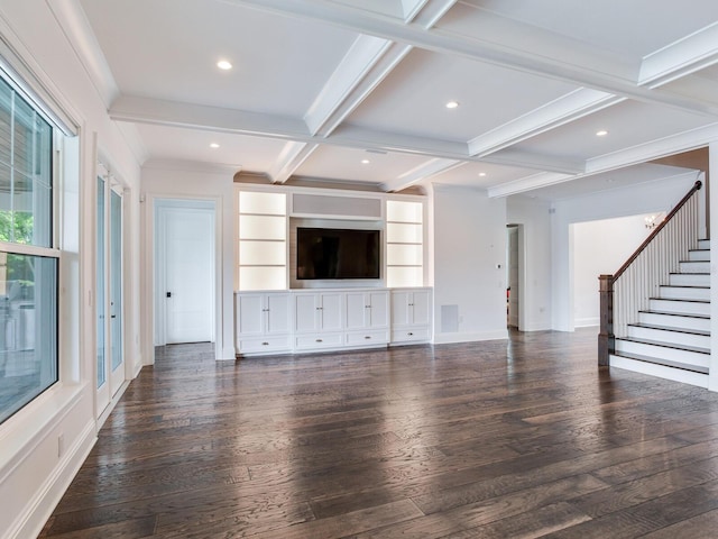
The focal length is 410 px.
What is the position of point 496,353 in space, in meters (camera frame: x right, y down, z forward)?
(2.08, 1.26, 6.18)

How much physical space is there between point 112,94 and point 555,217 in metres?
8.05

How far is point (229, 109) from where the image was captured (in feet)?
12.3

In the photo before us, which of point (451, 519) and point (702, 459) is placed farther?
point (702, 459)

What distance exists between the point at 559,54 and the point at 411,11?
1124mm

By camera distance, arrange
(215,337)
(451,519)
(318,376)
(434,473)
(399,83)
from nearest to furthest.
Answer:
(451,519) → (434,473) → (399,83) → (318,376) → (215,337)

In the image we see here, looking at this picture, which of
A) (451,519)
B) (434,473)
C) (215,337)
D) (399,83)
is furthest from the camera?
(215,337)

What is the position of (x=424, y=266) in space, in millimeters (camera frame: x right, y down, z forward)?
(1138, -49, 7094)

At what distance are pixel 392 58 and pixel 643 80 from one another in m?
1.86

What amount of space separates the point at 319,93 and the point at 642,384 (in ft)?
14.8

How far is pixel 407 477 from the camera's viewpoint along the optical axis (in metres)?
2.47

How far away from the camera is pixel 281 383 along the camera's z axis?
14.9ft

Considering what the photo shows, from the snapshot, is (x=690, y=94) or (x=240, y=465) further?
(x=690, y=94)

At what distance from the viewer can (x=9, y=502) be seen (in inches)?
67.9

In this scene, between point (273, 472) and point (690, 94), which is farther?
point (690, 94)

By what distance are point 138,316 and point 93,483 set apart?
120 inches

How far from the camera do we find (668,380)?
15.3ft

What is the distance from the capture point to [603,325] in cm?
559

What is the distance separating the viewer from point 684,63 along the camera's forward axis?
2719mm

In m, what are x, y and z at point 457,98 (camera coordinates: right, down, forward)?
(0.84, -1.46, 3.49)

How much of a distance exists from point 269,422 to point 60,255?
193 centimetres

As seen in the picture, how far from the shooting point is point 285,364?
550 centimetres

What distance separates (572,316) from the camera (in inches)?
328
